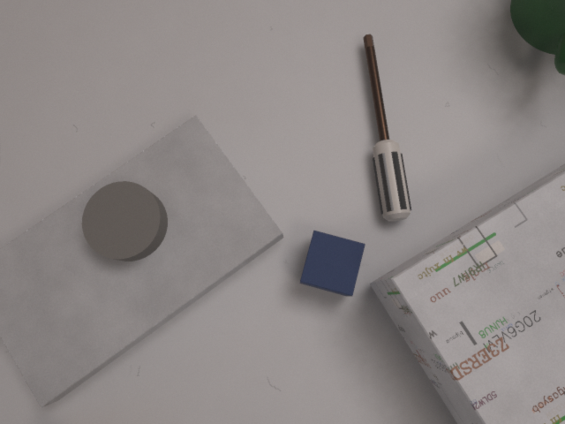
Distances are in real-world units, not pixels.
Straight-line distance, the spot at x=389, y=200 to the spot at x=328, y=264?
approximately 6.2 centimeters
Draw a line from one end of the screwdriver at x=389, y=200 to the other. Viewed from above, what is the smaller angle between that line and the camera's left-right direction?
approximately 84 deg
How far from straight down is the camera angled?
approximately 11 deg
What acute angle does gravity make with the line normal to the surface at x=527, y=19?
approximately 87 deg
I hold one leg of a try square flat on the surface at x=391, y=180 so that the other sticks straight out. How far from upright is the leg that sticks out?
approximately 6 deg
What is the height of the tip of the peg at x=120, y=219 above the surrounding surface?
approximately 1.7 centimeters
